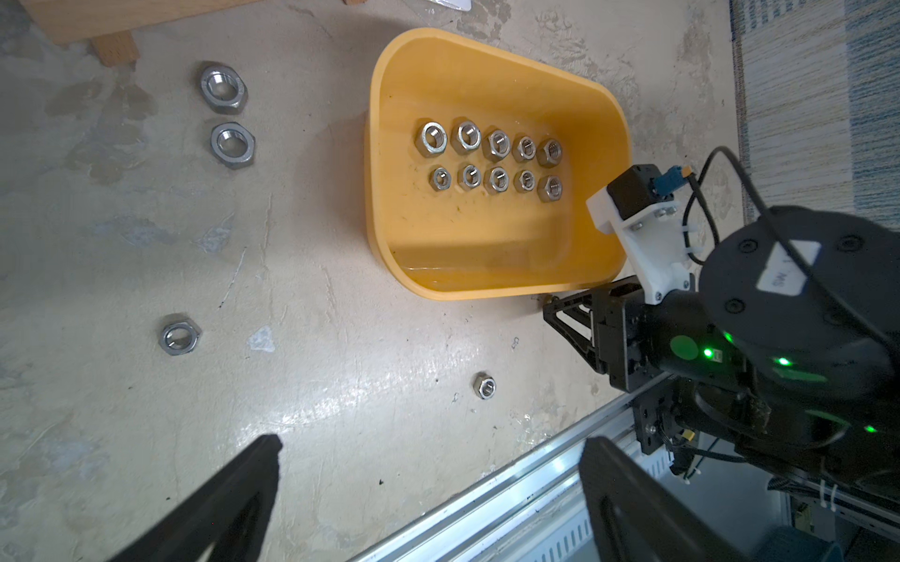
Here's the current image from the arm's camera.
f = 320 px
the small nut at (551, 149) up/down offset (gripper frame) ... 4.8 cm up
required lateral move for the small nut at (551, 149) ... right
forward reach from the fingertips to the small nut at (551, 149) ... 28.3 cm
